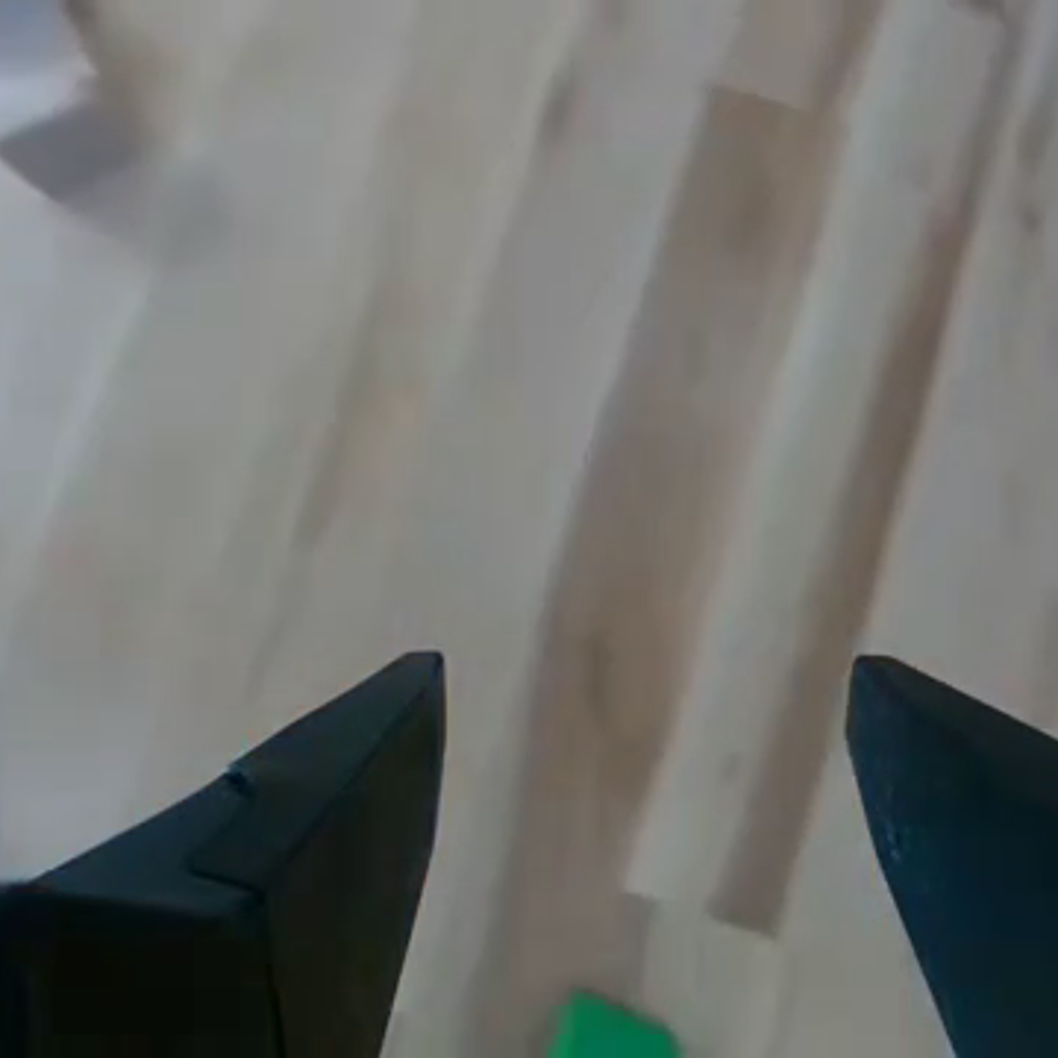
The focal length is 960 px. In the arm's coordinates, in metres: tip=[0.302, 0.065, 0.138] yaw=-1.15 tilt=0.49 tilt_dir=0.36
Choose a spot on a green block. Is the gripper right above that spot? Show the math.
Green block: pixel (592, 1015)
Where the gripper would land: (599, 688)
Offset right in the picture ~ -0.003 m
Offset up in the picture ~ -0.084 m
Picture right, in the arm's axes = (cos(yaw), sin(yaw)) = (cos(-1.15), sin(-1.15)) = (0.408, -0.913)
Picture up, in the arm's axes = (-sin(yaw), cos(yaw)) = (0.913, 0.408)
Move = offset right * picture right + offset up * picture up = -0.003 * (0.408, -0.913) + (-0.084) * (0.913, 0.408) = (-0.078, -0.032) m
New position = tip + move = (0.302, 0.065) + (-0.078, -0.032) = (0.224, 0.033) m
Length of the move = sqrt((-0.078)**2 + (-0.032)**2) = 0.084 m
Lined up (within 0.02 m)? 0.084 >= 0.02, so no
